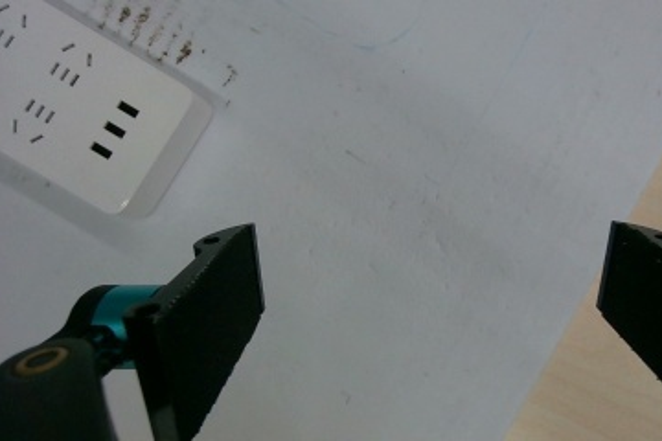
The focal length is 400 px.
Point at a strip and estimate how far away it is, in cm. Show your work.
Position in the image: (81, 118)
Edges: (35, 172), (115, 42)
Size in the image = sqrt((115 - 35)**2 + (172 - 42)**2) = 153 px
Actual size ~ 8.6 cm
Depth = focal length * actual size / size in the image = 400 * 8.6 / 153 = 22.5 cm
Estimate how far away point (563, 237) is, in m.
0.261
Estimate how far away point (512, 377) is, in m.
0.255
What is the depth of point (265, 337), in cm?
25.1
